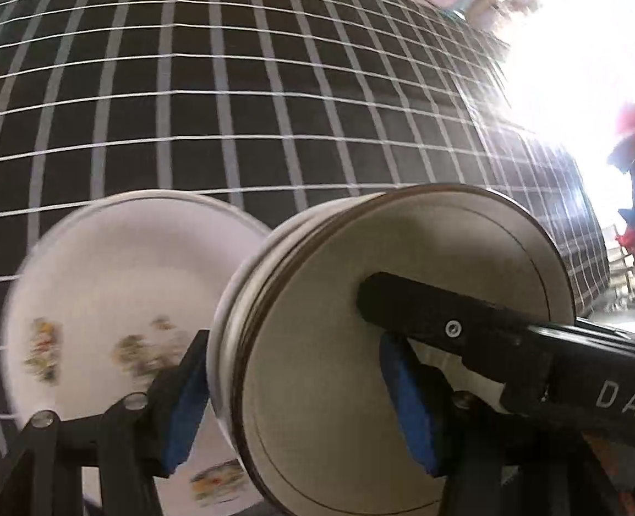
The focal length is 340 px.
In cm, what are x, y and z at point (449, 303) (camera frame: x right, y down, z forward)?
(3.9, 1.4, 9.3)

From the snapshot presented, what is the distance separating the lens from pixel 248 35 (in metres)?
0.274

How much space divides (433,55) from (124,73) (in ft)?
1.319

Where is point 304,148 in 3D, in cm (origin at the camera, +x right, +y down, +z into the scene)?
(-1.0, -8.9, 26.5)

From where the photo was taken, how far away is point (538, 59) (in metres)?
1.463

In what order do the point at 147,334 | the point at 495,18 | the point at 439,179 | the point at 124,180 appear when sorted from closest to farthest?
1. the point at 147,334
2. the point at 124,180
3. the point at 439,179
4. the point at 495,18

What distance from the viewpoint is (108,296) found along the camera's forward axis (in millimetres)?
155

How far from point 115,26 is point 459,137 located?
39.6cm

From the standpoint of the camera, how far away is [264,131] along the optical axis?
0.832ft

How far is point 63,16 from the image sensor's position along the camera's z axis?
19.4 cm

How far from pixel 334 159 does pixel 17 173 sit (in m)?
0.255

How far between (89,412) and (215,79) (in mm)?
263

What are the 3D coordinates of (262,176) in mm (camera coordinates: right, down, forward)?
(-41, -60, 243)

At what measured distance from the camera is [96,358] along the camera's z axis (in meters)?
0.147

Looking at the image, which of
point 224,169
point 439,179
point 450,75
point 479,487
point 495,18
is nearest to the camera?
point 479,487

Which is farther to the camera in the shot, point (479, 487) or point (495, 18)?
point (495, 18)

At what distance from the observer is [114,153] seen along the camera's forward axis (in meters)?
0.199

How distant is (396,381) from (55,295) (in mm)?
165

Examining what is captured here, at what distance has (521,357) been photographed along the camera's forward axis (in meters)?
0.070

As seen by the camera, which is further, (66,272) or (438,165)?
(438,165)

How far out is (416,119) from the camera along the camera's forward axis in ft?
1.109

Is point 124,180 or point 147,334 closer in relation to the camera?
point 147,334

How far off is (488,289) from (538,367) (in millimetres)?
62
